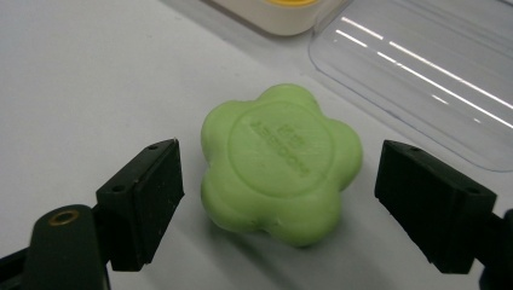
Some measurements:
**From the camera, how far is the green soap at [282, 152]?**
approx. 93 millimetres

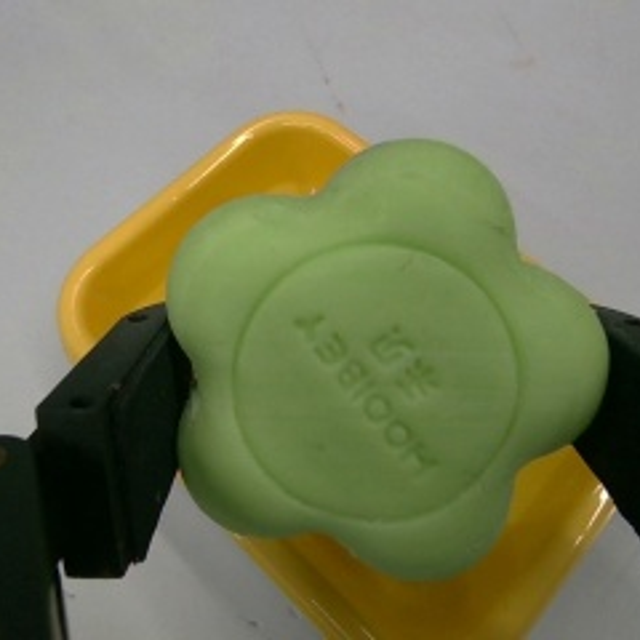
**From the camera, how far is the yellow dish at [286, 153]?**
approx. 166 millimetres

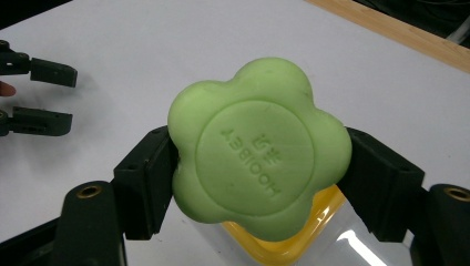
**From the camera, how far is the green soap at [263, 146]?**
approx. 73 millimetres

